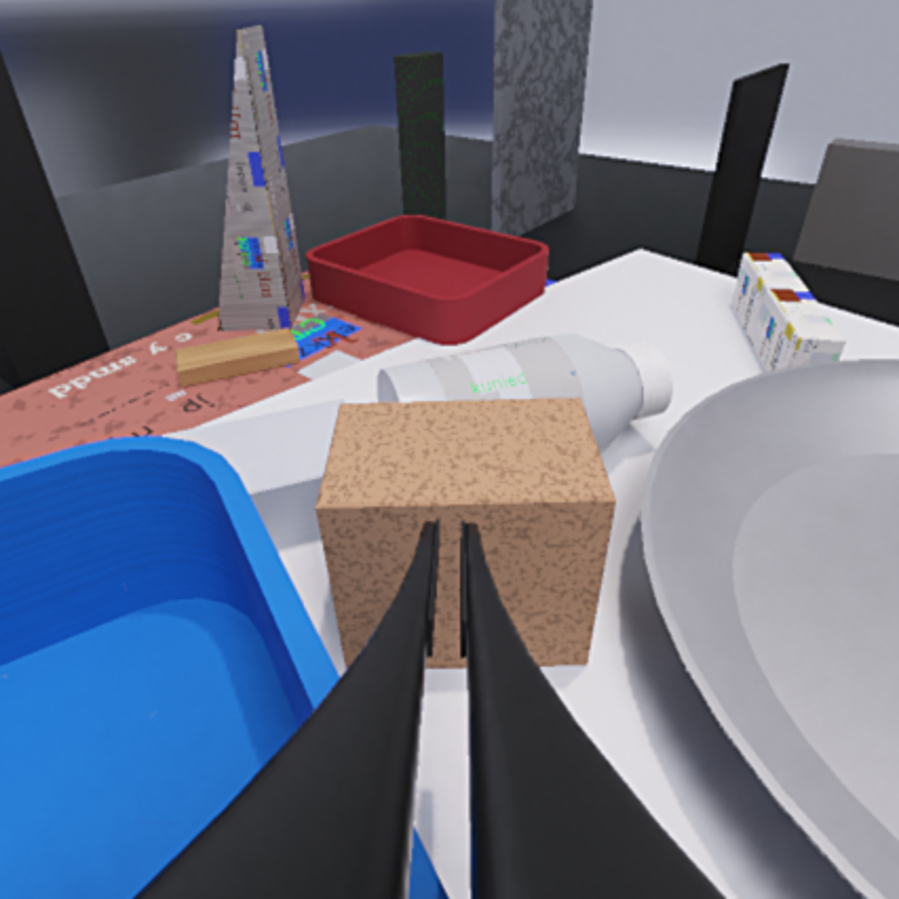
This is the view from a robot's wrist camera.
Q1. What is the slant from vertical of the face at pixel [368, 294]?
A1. 0 degrees

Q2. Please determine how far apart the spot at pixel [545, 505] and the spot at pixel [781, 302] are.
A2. 215 mm

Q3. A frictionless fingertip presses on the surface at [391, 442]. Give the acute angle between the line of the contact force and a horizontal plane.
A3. 90 degrees

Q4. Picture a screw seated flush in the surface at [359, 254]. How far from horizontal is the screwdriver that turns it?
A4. 1 degree

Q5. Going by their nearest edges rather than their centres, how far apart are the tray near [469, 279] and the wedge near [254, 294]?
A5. 4 mm

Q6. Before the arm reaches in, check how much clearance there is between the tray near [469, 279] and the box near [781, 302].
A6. 107 mm

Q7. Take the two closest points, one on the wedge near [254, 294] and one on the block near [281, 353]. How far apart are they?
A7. 19 mm

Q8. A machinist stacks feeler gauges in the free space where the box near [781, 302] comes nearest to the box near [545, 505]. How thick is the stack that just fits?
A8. 143 mm

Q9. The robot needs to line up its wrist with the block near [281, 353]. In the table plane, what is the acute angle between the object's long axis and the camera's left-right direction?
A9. 23 degrees

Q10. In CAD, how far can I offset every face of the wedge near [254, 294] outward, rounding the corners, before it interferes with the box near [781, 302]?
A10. 246 mm

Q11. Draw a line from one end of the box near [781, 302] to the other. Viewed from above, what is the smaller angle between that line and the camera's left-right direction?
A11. 81 degrees

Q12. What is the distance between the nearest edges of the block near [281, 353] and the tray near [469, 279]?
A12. 45 mm

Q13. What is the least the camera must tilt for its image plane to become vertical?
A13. 38 degrees

